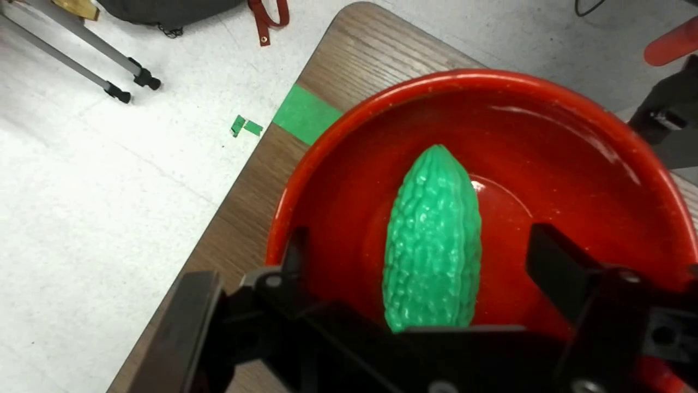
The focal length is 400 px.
> Of the spot at pixel column 157, row 27 and the red bowl at column 578, row 180, which has the smaller depth?
red bowl at column 578, row 180
> how far is the spot at pixel column 267, row 113 from the red bowl at column 578, row 180 in real life
(Unit: millimetres) Just the number.
872
> Say the depth of the spot at pixel column 71, row 17. (Unit: millimetres) Just the number.
767
> How far is the spot at pixel column 157, row 27 away from the spot at pixel column 245, row 144 in millimetres? Just the number.
339
> how far between the spot at pixel column 530, row 36 and the spot at pixel column 380, row 168
(Unit: millimetres) Just the number.
877
> What depth would a depth sensor at the camera report for the spot at pixel column 530, row 36 in millimetres? Just the number.
896
> I'm checking: the spot at pixel column 81, row 111 further than 540 mm from the camera? (Y/N)
Y
